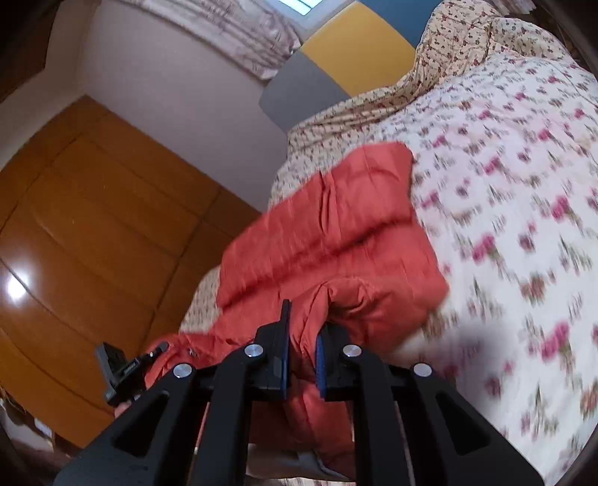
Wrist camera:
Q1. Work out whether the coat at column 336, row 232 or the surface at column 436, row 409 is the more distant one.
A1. the coat at column 336, row 232

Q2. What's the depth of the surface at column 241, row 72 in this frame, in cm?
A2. 106.3 cm

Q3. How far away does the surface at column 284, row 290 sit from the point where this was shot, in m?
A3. 0.357 m

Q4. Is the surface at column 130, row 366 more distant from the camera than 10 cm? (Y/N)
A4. Y

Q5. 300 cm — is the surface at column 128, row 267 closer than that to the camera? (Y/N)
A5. Y

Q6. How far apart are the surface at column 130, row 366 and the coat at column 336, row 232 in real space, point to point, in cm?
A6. 40.5 cm

